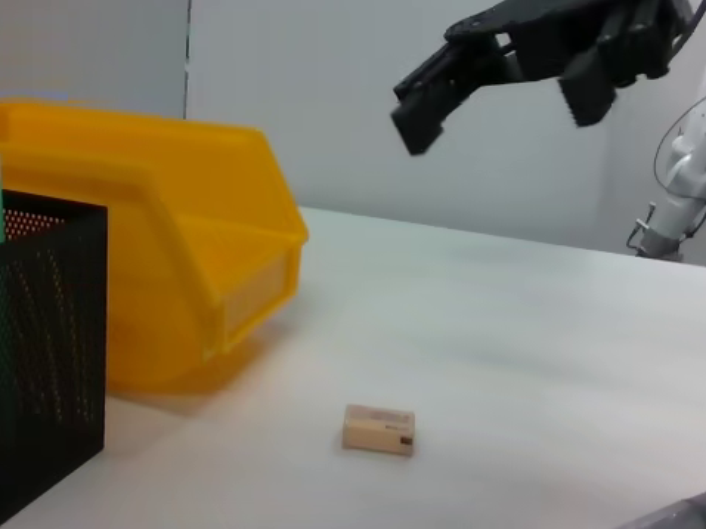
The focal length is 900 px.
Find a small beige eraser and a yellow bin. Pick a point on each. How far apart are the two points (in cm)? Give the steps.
Small beige eraser: pixel (372, 429), depth ~ 40.7 cm
Yellow bin: pixel (208, 237), depth ~ 55.0 cm
Offset across the image ~ 11.1 cm
Depth offset = 55.0 - 40.7 = 14.3 cm
Distance = sqrt(offset across the image**2 + depth offset**2) = sqrt(11.1**2 + 14.3**2) = 18.1 cm
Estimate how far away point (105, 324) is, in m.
0.387
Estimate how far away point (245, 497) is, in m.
0.369
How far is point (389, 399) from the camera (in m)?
0.465
